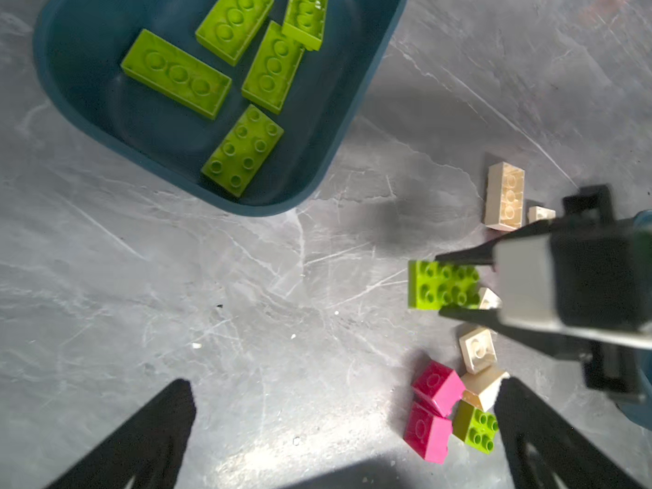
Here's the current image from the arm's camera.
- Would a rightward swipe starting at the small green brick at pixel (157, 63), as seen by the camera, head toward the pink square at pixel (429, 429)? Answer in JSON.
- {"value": "yes"}
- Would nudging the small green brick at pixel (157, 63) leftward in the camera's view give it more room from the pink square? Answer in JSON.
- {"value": "yes"}
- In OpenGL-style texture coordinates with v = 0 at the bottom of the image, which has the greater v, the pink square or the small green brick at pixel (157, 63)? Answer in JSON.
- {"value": "the small green brick"}
